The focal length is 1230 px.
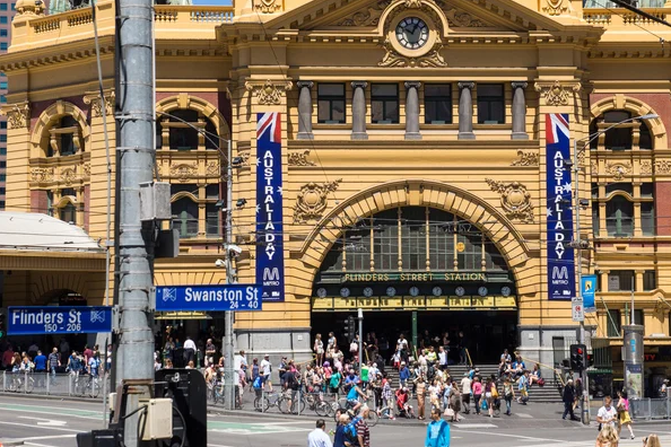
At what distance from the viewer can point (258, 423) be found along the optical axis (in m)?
42.4

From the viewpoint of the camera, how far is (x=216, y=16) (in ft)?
204

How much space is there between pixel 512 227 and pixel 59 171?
78.6 feet

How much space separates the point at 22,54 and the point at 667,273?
3535 cm

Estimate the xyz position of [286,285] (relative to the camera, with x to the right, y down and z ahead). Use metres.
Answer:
(-2.32, 2.90, 58.06)

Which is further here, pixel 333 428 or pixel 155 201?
pixel 333 428

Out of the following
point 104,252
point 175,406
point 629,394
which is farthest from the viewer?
point 104,252

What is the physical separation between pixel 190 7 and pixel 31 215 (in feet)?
43.2

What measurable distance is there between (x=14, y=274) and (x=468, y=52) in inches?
1028

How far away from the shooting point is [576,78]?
2356 inches

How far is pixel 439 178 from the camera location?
5950 centimetres

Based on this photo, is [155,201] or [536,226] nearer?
[155,201]

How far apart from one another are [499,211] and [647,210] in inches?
358

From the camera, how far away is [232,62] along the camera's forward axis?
201ft

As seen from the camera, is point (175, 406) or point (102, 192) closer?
point (175, 406)

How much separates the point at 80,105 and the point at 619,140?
91.7 feet

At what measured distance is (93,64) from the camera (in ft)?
206

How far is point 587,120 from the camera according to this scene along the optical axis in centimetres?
6149

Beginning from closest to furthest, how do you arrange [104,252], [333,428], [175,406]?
[175,406]
[333,428]
[104,252]

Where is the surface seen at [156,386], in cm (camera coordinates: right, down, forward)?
(-167, 152, 1148)

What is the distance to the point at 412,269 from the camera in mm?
59557

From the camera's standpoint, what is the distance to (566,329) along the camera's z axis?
58.5 m

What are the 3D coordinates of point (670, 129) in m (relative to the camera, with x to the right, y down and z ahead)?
(17.16, -4.83, 63.08)
